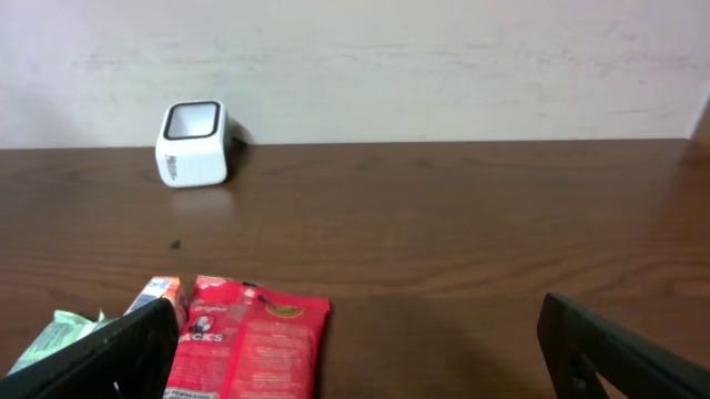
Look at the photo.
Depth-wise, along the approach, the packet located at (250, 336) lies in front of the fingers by 0.11 meters.
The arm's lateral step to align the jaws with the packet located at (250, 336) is 0.07 meters left.
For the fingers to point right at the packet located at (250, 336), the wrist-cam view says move down.
